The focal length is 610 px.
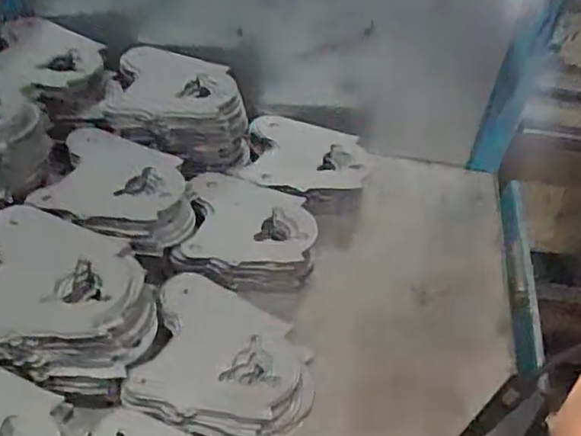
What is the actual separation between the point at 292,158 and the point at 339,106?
0.143 metres

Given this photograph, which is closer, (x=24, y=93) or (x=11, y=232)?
(x=11, y=232)

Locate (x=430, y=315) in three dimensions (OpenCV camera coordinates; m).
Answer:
(0.146, 0.101, 0.632)

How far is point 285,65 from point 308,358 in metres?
0.384

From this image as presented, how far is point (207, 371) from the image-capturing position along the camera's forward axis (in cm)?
52.8

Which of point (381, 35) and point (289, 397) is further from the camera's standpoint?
point (381, 35)

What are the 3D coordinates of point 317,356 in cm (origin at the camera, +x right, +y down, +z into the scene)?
(2.5, 13.2, 57.8)

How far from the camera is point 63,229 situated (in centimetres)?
56.2

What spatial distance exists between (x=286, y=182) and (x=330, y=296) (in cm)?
14.9

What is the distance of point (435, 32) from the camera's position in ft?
2.473

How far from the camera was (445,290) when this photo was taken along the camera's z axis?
657 mm

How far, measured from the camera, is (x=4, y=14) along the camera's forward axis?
0.745 metres

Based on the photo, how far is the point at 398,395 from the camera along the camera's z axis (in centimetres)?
56.7

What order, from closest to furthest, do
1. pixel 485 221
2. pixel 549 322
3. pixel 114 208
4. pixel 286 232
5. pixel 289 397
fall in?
pixel 289 397
pixel 114 208
pixel 286 232
pixel 485 221
pixel 549 322

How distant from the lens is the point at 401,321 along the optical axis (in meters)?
0.627

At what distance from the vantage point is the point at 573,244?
1236 mm

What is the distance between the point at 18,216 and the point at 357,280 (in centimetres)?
34.2

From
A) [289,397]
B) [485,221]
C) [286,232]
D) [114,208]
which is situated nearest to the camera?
[289,397]

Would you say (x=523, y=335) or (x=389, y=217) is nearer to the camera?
(x=523, y=335)

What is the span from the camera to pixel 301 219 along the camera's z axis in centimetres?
66.8

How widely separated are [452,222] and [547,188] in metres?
0.474

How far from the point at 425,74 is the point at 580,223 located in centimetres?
56.6

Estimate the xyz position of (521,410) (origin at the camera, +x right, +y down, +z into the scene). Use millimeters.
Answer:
(144, 120, 379)
